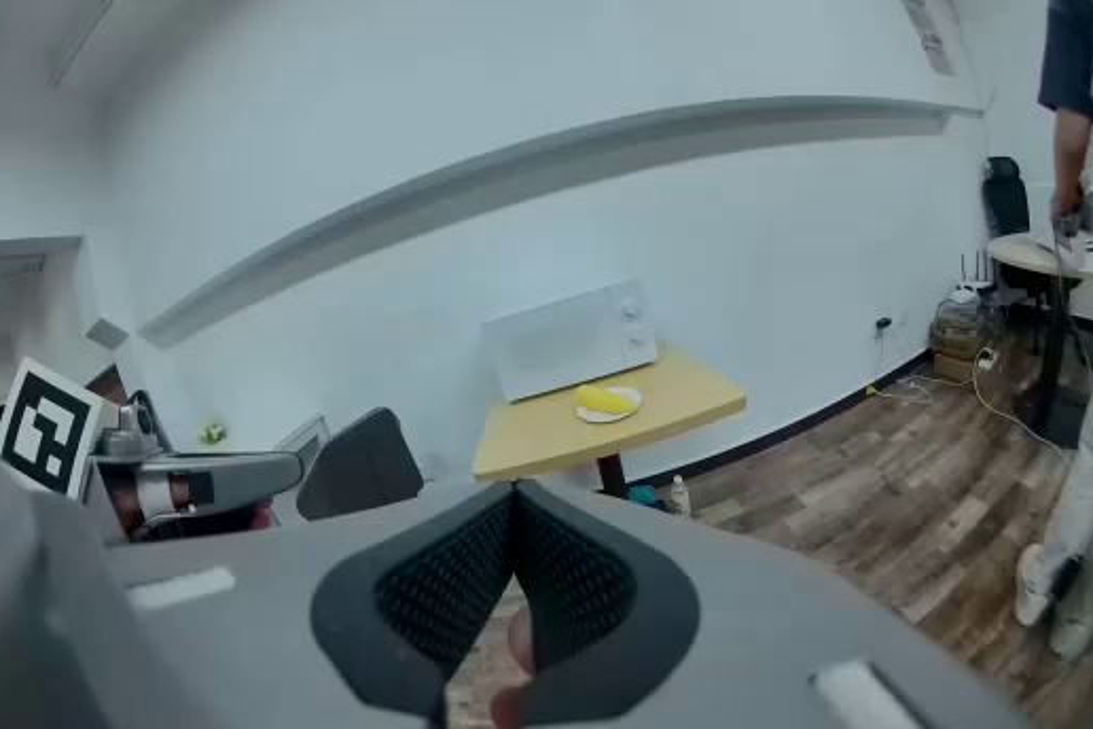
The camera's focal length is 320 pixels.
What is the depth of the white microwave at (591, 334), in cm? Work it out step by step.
Real size ≈ 44.8 cm
Edge pixels: (495, 362), (649, 318)
Apparent size = sqrt((649 - 495)^2 + (362 - 318)^2) = 160 px
Depth = focal length * real size / apparent size = 320 * 44.8 / 160 = 89.6 cm
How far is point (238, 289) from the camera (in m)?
1.280
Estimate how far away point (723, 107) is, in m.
0.900
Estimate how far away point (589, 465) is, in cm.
126.3
